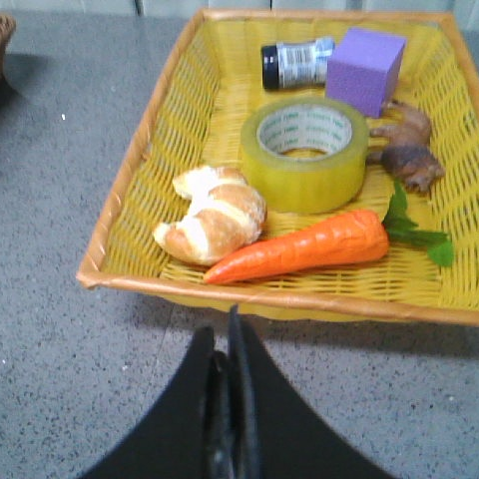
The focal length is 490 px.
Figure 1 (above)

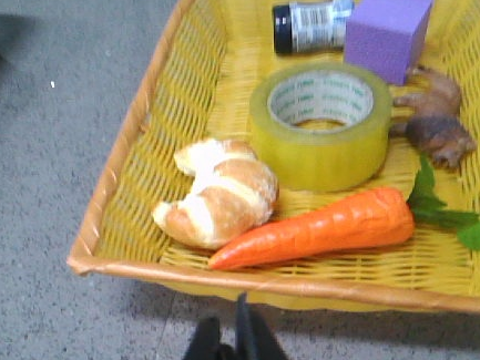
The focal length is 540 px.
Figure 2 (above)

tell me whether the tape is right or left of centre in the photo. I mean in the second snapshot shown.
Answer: right
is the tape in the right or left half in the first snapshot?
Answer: right
